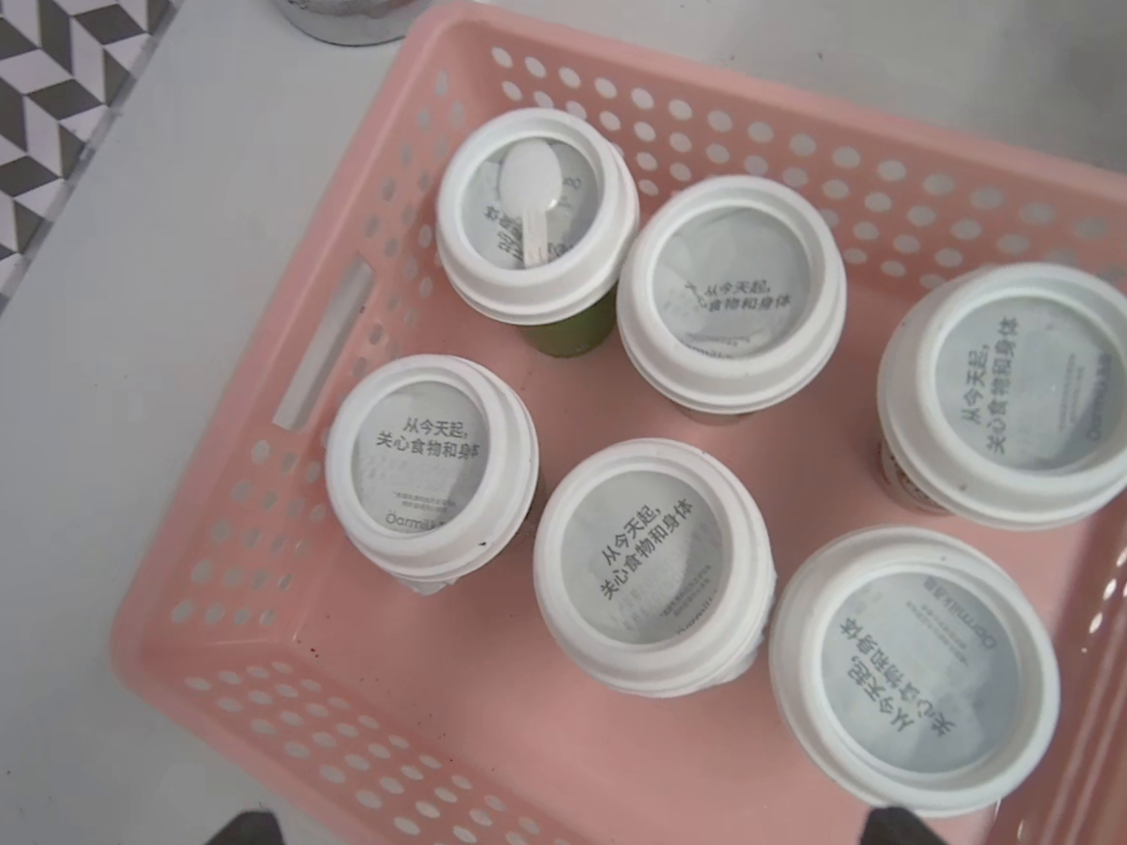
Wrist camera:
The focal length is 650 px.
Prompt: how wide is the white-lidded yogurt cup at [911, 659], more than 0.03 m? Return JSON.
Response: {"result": true}

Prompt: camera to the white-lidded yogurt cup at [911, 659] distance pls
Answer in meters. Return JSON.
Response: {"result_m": 0.178}

